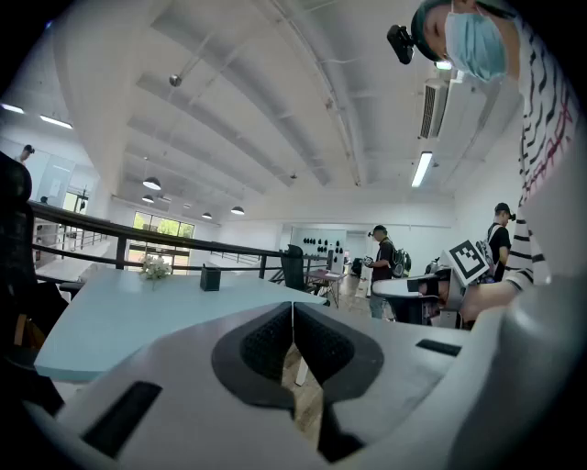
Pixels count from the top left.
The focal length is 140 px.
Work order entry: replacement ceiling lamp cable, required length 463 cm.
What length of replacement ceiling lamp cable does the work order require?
The work order requires a cable length of 463 cm.
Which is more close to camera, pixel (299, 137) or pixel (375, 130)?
Pixel (375, 130).
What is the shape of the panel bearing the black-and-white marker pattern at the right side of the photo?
The panel bearing the marker pattern is square.
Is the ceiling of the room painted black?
No, the ceiling is white.
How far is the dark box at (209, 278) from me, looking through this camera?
About 0.68 m.
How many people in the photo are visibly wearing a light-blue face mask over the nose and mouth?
One person.
